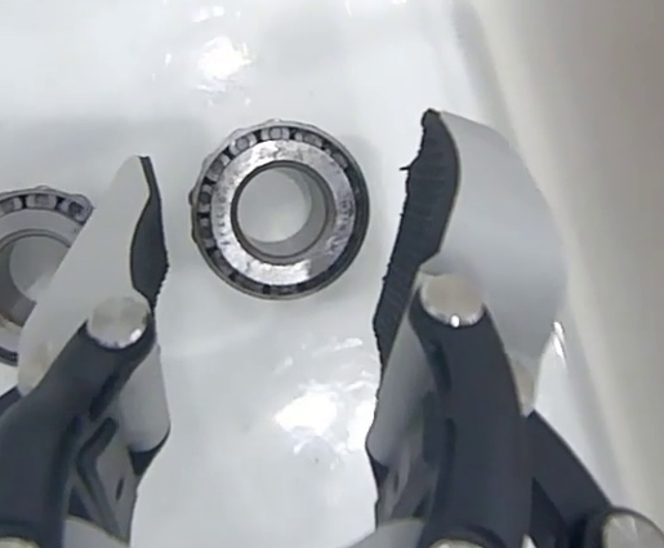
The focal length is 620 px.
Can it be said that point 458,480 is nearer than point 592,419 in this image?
Yes

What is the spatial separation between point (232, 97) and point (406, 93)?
42mm

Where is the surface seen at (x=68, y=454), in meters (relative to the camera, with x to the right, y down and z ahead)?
(-0.031, 0.021, 0.072)

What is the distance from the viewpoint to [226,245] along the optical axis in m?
0.13

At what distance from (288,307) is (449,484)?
8.5 centimetres

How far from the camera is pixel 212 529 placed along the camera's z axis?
0.527ft

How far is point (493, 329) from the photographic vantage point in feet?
0.28

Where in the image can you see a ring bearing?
(279, 226)

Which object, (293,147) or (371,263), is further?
(371,263)

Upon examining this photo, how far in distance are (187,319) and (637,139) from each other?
10.2 cm

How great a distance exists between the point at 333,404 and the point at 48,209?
83 millimetres

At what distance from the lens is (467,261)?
9.2cm

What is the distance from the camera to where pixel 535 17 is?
4.98 inches

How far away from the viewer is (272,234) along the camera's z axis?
0.463 ft

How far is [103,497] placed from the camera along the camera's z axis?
0.08 metres

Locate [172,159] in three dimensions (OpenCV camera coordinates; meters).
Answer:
(-0.037, -0.026, 0.136)

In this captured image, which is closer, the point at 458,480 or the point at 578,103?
the point at 458,480

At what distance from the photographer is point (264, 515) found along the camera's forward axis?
163 mm
